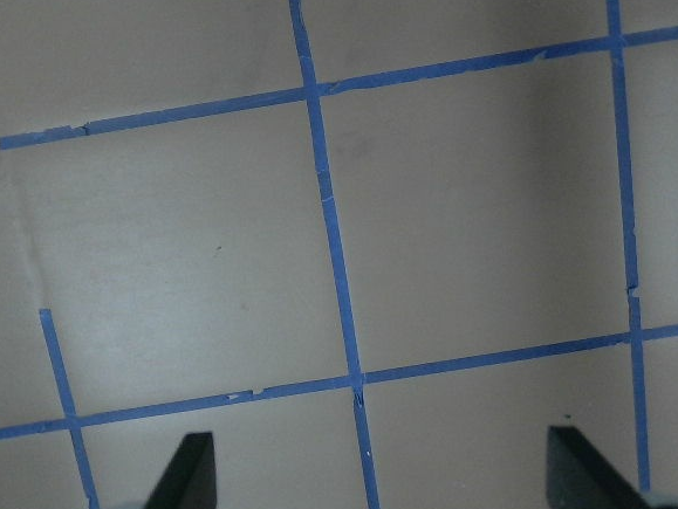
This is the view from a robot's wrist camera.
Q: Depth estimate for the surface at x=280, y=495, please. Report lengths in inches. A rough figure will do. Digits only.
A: 19
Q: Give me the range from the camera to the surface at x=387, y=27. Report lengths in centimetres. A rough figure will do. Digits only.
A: 41
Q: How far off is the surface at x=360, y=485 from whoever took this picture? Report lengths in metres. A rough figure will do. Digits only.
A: 0.48
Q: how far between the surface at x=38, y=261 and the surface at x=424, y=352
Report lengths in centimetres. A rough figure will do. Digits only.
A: 33
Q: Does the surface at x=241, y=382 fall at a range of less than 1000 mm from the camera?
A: yes
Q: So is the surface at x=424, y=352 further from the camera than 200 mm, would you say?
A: yes
